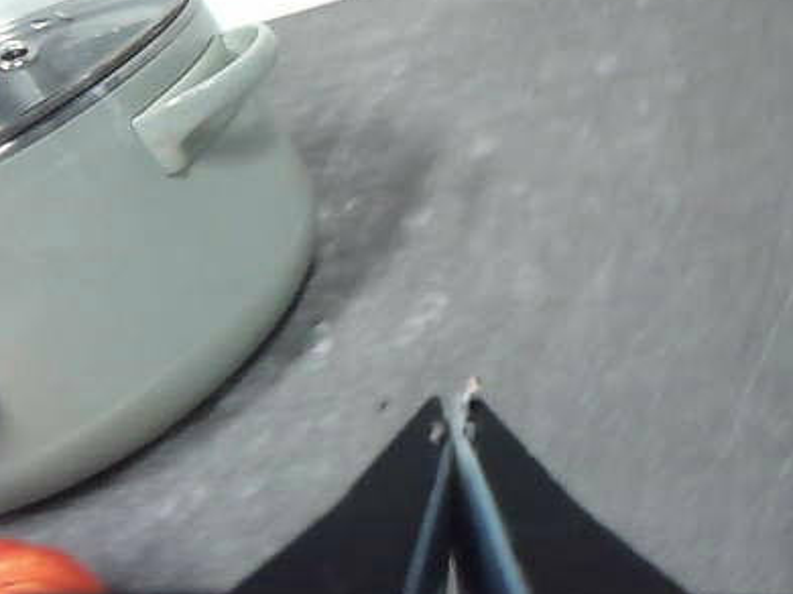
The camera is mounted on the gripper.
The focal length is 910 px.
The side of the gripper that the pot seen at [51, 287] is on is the left.
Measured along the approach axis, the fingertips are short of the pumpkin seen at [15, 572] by 94 mm.
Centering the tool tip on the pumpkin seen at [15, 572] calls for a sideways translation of 123 mm left.
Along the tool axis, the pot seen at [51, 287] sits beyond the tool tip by 167 mm.
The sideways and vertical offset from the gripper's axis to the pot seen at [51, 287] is 134 mm left and 53 mm down.
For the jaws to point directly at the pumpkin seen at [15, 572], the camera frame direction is down.
